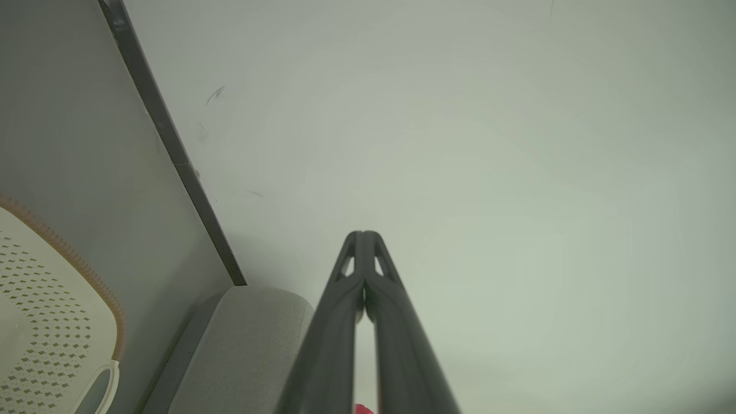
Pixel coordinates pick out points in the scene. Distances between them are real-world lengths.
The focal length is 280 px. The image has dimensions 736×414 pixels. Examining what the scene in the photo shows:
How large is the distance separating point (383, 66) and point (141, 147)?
0.573m

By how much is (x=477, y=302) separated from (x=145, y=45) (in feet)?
3.398

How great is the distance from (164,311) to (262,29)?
26.97 inches

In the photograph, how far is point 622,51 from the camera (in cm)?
50.2

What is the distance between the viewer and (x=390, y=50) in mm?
564

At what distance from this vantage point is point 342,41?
0.556 metres

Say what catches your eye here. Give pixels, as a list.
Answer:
- basket (52,322)

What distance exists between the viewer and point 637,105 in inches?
20.90

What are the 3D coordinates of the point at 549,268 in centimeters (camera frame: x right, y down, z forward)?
(49.4, 12.7, 76.5)

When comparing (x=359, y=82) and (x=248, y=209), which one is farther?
(x=248, y=209)

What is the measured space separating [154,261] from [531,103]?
36.71 inches

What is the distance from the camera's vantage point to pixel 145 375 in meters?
0.606

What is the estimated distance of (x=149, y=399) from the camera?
607mm

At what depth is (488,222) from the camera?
0.722 metres

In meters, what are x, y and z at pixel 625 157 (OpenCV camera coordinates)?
(0.559, -0.141, 0.591)

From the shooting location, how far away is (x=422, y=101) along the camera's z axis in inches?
24.19

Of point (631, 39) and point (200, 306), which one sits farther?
point (200, 306)
